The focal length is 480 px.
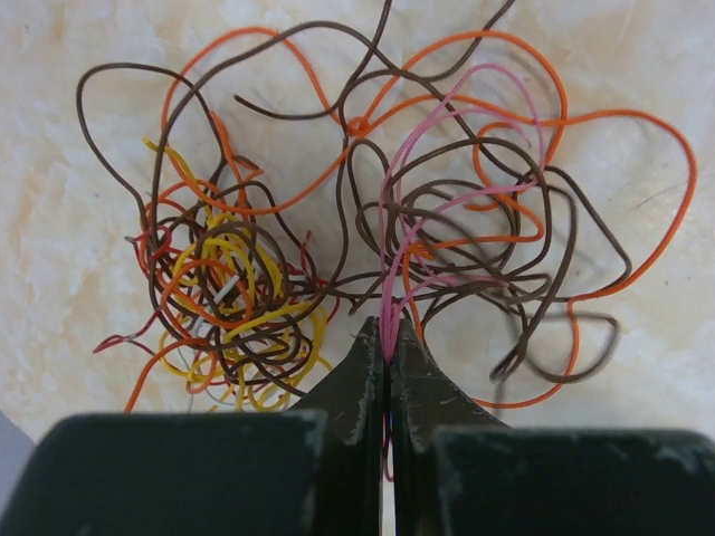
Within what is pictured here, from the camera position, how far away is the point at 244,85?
193 millimetres

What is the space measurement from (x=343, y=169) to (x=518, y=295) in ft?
0.269

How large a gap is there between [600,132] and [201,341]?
0.498 feet

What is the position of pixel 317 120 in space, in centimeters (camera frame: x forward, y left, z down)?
(18.6, 1.5, -5.7)

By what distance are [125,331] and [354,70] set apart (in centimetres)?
18.1

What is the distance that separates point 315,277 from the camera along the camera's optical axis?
0.203 m

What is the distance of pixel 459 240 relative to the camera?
0.175 m

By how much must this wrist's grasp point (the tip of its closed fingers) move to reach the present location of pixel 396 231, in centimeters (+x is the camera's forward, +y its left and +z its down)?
(3.4, -0.5, -3.3)

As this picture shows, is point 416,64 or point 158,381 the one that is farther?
point 158,381

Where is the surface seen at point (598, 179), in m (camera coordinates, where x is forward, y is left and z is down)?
(0.156, -0.081, -0.030)

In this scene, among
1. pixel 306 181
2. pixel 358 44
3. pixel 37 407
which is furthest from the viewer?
pixel 37 407

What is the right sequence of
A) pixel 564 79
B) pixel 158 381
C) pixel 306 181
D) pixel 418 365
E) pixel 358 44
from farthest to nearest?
pixel 158 381 → pixel 306 181 → pixel 358 44 → pixel 564 79 → pixel 418 365

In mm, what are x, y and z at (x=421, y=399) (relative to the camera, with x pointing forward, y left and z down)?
(84, -11, 23)

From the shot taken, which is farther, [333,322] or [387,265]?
[333,322]

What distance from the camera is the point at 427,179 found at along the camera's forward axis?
17.7cm

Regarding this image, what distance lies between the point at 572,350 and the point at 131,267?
0.207 metres

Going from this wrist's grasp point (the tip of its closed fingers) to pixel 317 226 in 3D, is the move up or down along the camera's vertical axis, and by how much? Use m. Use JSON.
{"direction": "up", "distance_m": 0.036}

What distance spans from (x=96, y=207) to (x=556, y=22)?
0.711 feet

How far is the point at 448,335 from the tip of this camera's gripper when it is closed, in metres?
0.052

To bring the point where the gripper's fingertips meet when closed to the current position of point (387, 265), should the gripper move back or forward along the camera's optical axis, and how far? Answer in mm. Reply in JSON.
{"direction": "forward", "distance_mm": 39}

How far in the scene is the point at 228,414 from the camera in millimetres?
35

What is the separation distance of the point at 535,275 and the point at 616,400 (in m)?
0.058

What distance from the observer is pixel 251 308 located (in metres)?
0.166

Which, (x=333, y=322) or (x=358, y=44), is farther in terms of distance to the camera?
(x=333, y=322)

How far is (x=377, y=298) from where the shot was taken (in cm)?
19.9

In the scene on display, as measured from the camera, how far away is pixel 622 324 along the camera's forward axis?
16.7cm

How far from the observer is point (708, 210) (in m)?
0.147
